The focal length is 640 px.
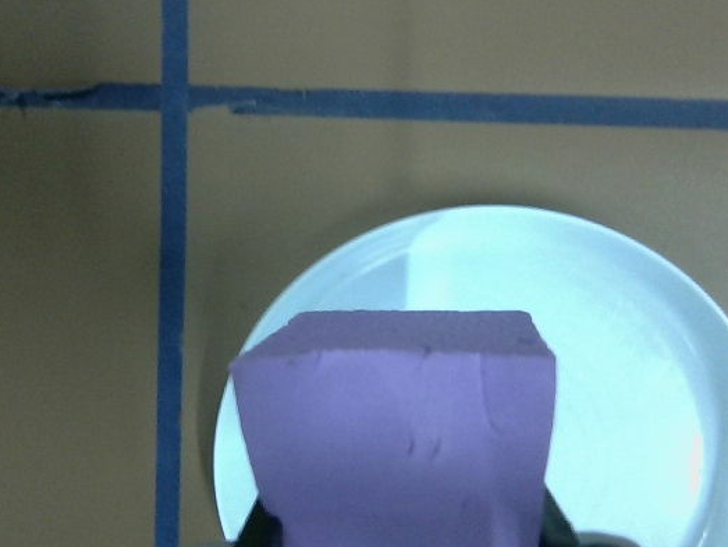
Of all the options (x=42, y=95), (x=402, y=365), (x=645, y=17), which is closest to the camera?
(x=402, y=365)

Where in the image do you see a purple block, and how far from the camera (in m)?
(396,451), 0.120 m

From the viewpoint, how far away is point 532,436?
117 mm

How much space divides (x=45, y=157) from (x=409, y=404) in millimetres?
188

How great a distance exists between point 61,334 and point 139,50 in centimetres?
11.1

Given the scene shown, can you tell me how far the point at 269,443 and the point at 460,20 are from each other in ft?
0.53

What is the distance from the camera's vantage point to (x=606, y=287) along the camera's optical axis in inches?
8.59

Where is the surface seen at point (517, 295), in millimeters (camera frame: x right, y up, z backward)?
(53, -8, -223)

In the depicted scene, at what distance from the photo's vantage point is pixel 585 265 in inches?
8.55

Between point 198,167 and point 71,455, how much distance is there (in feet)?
0.41

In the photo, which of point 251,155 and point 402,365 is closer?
point 402,365

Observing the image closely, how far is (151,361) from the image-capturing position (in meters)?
0.24

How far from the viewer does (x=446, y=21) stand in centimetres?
22.0

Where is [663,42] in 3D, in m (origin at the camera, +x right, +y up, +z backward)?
(0.099, 0.076, -0.213)

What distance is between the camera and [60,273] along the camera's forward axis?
24.2 cm

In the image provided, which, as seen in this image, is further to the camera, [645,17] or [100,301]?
[100,301]

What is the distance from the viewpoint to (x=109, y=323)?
0.24m

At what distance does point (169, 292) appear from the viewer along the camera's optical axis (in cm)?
23.9

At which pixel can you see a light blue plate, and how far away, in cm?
[653, 395], 22.4 cm
